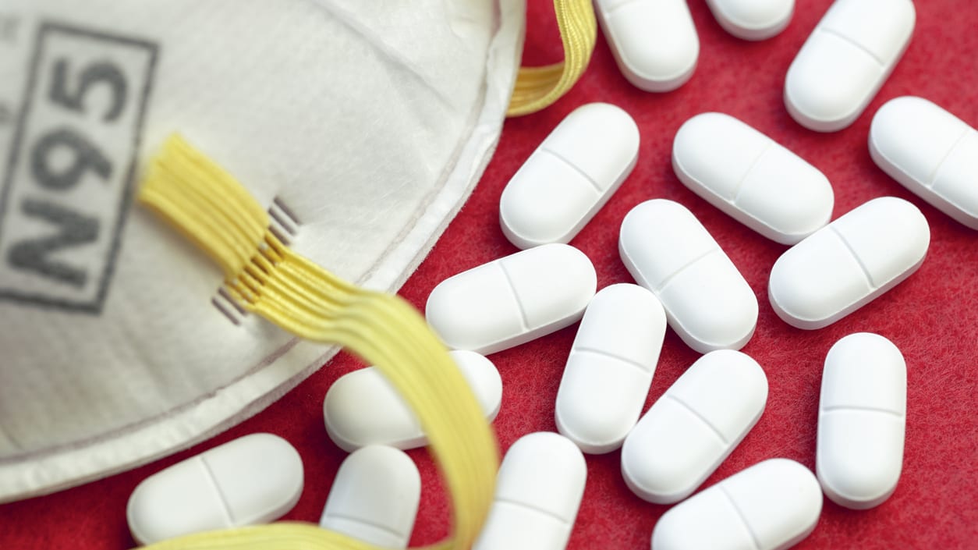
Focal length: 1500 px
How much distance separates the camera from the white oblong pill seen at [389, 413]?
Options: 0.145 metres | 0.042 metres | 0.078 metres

0.145 metres

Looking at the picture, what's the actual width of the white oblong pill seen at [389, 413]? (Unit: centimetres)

0.8 centimetres.

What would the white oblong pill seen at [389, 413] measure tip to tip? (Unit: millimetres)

18 millimetres.

